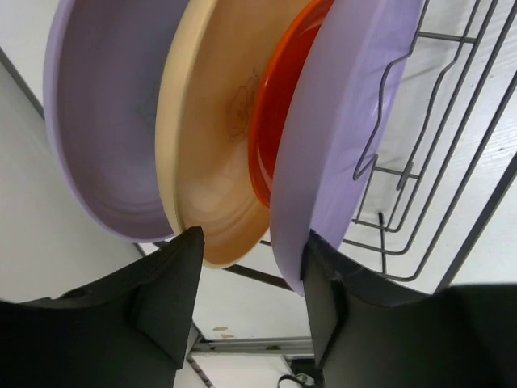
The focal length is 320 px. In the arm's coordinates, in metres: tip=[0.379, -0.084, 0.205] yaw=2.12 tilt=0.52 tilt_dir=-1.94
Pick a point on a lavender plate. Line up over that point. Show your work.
Lavender plate: pixel (106, 121)
Going straight down, the gripper lands at: (318, 128)
Offset right in the picture ≈ -0.090 m
Offset up in the picture ≈ 0.042 m
Picture right, in the arm's axes = (cos(yaw), sin(yaw)) = (cos(2.12), sin(2.12)) = (-0.522, 0.853)
Picture up, in the arm's axes = (-sin(yaw), cos(yaw)) = (-0.853, -0.522)
Move = offset right * picture right + offset up * picture up = -0.090 * (-0.522, 0.853) + 0.042 * (-0.853, -0.522) = (0.011, -0.099) m
Target = tip + move = (0.379, -0.084) + (0.011, -0.099) = (0.390, -0.183) m
Length of the move = sqrt(0.011^2 + (-0.099)^2) = 0.100 m
Already lined up (within 0.02 m)? 0.100 >= 0.02, so no
